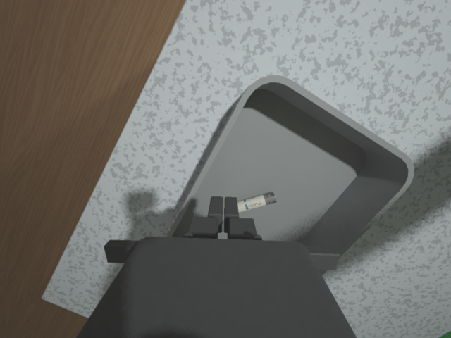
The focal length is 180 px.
How far ahead of your fingertips is the surface at (382, 115), counting only the way the gripper faces? Roughly is fine.
Roughly 149 mm ahead of the tips.
Lateral offset direction of the bin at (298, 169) relative to the TCP: left or right?
Right, no doubt.
In this picture, the battery is left of the gripper or right?
That's right.
gripper has to go right for the surface at (382, 115)?
Yes
What's the move from fingertips to the surface at (373, 32), per gripper axis? Roughly is fine.
The surface at (373, 32) is 190 mm right, 163 mm up and 150 mm forward.
